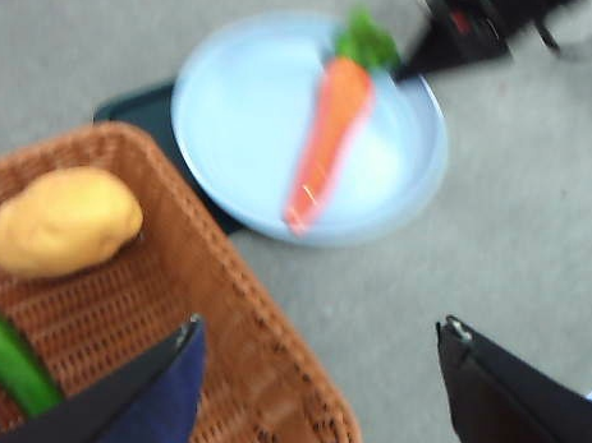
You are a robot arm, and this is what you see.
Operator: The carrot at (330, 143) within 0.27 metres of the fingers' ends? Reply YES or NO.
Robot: NO
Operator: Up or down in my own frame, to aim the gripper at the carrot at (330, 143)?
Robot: Move down.
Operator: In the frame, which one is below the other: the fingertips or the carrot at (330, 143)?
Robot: The fingertips appear below the carrot at (330, 143) in the frame.
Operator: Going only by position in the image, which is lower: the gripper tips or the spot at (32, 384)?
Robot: In the image, the spot at (32, 384) appears lower than the gripper tips.
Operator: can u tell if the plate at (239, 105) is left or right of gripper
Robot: Pretty sure it's left.
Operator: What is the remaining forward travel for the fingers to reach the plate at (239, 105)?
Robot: Estimated 0.409 metres.
